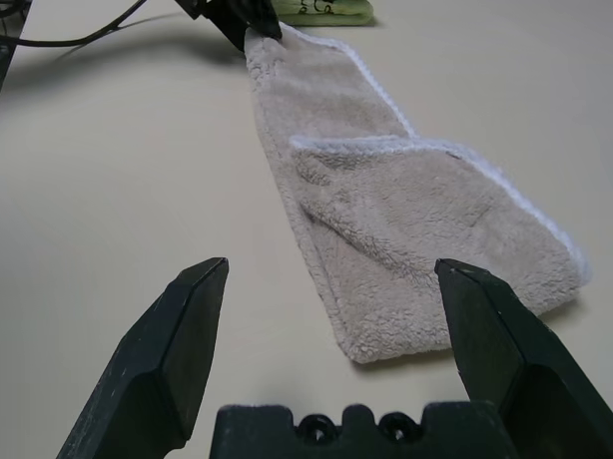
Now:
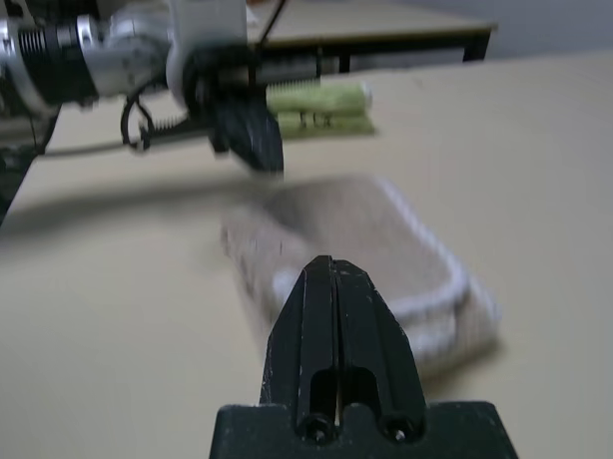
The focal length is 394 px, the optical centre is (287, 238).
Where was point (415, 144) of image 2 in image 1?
[417, 37]
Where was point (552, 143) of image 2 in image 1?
[555, 46]
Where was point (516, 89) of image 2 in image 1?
out of view
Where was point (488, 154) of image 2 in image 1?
[489, 52]
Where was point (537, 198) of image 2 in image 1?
[530, 95]
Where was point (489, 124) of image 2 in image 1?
[494, 23]
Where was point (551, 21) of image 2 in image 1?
out of view
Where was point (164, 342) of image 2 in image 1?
[166, 194]
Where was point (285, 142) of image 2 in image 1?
[283, 26]
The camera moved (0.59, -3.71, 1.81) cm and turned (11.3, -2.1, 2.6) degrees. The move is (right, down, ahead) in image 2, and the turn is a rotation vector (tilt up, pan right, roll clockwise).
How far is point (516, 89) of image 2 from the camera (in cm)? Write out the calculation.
Match in image 1: out of view, so can't triangulate
Depth: about 70.9 cm
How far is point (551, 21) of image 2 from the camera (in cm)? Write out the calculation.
Match in image 1: out of view, so can't triangulate
Depth: about 137.8 cm
